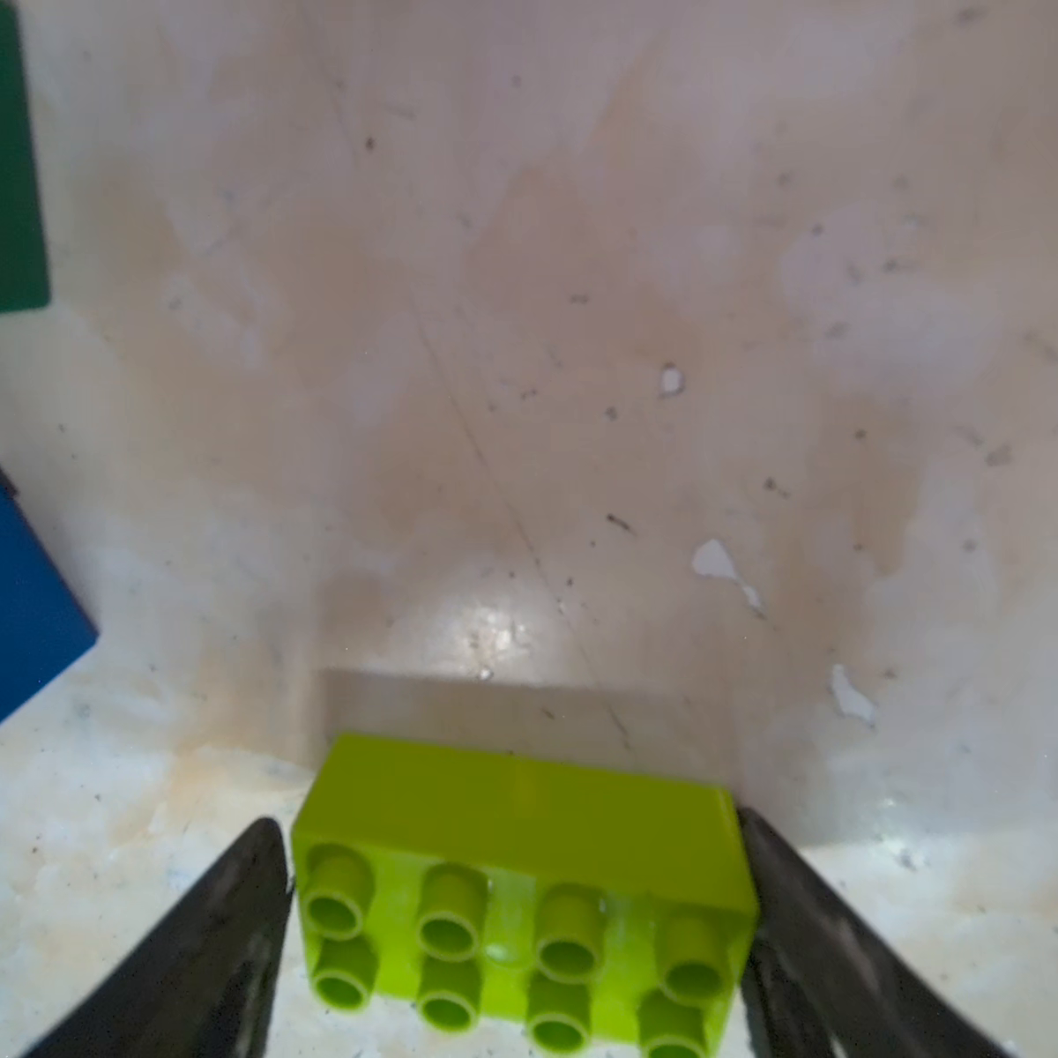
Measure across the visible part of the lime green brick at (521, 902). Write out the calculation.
Real span ≈ 6.4 cm
Opposite edges: (295, 869), (751, 936)
Apparent span = √((751 - 295)² + (936 - 869)²) = 461 px
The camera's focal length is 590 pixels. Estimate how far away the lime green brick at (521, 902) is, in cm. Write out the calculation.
Distance = focal length · real span / apparent span = 590 · 6.4 / 461 = 8.2 cm
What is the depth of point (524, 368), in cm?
7.5
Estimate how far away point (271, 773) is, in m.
0.108
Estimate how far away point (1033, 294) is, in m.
0.065
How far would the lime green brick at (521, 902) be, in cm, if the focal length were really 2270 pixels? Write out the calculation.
Distance = focal length · real span / apparent span = 2270 · 6.4 / 461 = 31.5 cm
